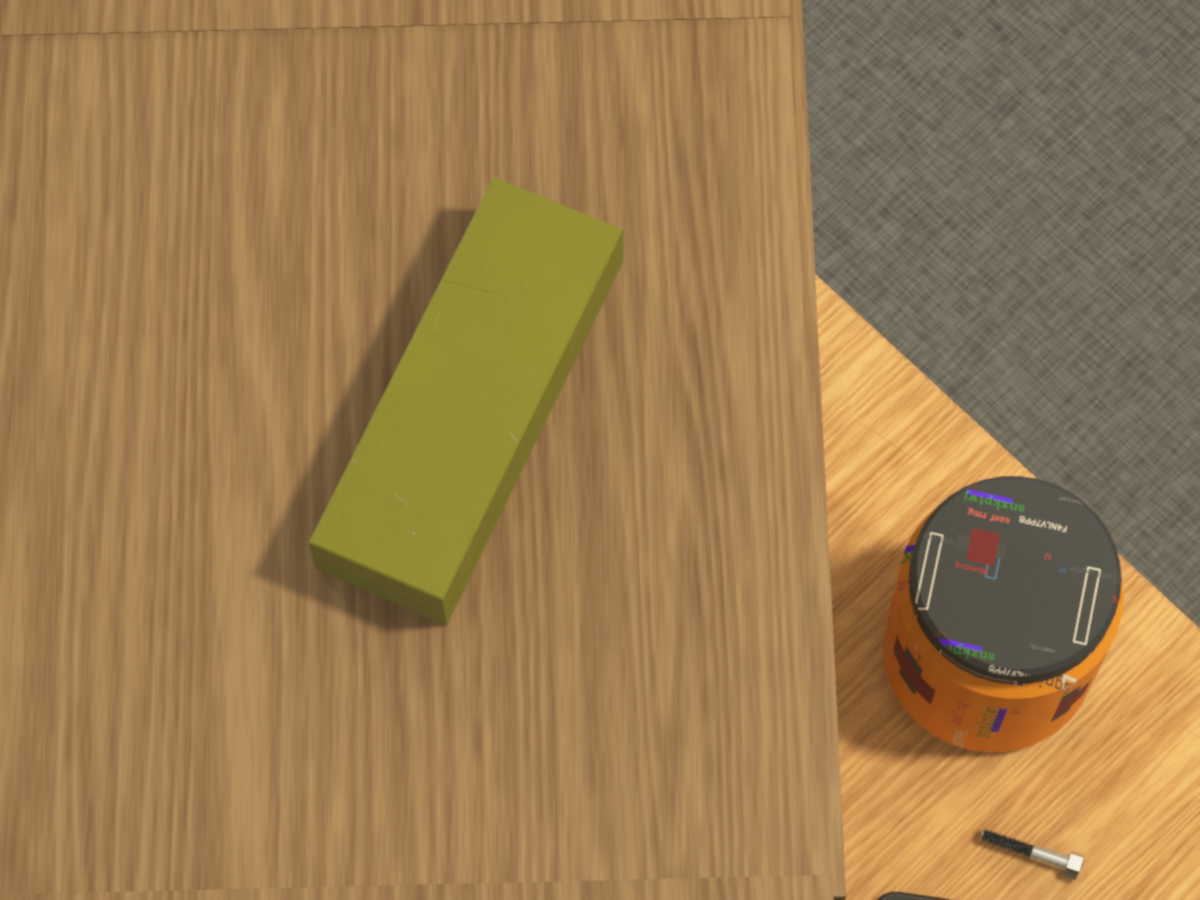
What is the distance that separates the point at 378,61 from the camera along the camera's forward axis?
950mm

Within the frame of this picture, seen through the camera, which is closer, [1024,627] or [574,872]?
[574,872]

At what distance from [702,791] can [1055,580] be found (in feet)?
1.102

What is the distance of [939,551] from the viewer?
1.180 m

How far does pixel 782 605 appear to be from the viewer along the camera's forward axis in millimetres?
891

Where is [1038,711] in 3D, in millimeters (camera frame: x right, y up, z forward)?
(163, -97, 1203)

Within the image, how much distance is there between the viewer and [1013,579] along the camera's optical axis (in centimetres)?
117.6

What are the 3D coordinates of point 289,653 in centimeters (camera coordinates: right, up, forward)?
(-8.5, -5.6, 88.7)

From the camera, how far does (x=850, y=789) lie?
1253 millimetres

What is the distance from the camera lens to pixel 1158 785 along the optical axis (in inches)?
49.31

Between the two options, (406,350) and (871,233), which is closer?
(406,350)

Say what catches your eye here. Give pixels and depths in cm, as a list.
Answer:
- block (468, 401): 88.7 cm

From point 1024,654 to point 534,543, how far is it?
0.322 meters

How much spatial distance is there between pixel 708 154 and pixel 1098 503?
3.674 ft

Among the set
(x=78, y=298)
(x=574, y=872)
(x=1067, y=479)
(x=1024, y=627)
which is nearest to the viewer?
(x=574, y=872)

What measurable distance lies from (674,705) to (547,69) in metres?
0.197

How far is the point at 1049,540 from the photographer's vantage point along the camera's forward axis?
1.181 meters

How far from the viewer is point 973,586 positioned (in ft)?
3.856
